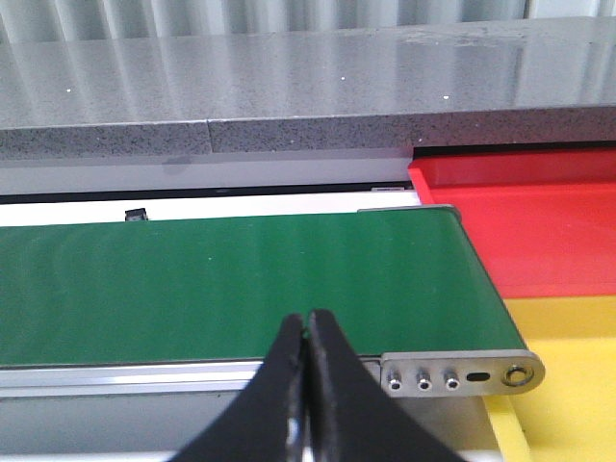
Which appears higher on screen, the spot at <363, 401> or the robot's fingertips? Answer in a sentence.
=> In the shot, the robot's fingertips appear higher than the spot at <363, 401>.
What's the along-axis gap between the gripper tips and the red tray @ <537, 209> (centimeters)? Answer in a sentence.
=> The forward distance from the fingertips along the tool axis to the red tray @ <537, 209> is 36.4 cm.
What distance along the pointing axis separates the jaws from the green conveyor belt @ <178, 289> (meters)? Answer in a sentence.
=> The remaining forward travel before the fingers are even with the green conveyor belt @ <178, 289> is 0.166 m.
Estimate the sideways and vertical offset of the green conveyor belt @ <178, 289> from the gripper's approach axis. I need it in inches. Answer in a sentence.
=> In the end effector's frame, pointing the fingers straight at the green conveyor belt @ <178, 289> calls for a shift of 3.3 in to the left and 2.9 in down.
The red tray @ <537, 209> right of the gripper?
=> Yes.
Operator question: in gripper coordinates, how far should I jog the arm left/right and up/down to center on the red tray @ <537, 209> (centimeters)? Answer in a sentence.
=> To center the red tray @ <537, 209> on the tool axis, the gripper moves 23.2 cm to the right and 9.0 cm down.
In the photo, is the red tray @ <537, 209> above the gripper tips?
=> Yes.
